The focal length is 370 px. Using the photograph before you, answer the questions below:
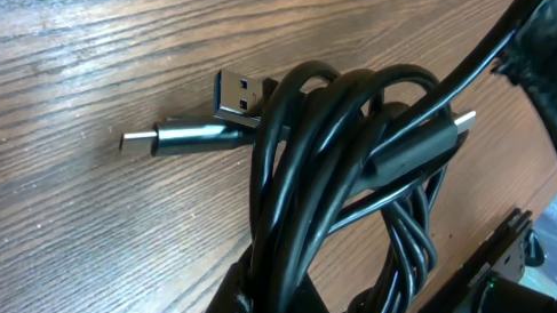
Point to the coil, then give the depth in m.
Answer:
(349, 175), 0.088 m

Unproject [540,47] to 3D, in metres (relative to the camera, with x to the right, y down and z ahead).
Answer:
(0.069, -0.029, 0.097)

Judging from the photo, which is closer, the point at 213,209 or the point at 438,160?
the point at 438,160

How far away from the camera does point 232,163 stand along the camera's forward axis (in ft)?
0.768

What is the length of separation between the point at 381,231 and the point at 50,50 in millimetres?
285

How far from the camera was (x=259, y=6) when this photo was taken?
22.7 centimetres

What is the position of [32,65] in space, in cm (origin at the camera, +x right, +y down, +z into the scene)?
(-11.0, -4.1, 16.4)

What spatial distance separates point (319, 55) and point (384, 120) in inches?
6.84

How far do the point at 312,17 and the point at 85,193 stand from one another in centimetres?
17.9

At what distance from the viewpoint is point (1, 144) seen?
0.531ft

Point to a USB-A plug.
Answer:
(240, 91)

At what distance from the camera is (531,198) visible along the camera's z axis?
21.13 inches

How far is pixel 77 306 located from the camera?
19.2 centimetres

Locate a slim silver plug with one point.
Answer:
(170, 137)

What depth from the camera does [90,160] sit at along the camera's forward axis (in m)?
0.185

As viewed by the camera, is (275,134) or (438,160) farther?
(438,160)

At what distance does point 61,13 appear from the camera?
167 mm

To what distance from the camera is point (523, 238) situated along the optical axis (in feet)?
1.575

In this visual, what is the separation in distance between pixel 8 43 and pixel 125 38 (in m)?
0.049

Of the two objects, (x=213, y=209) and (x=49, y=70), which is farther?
(x=213, y=209)
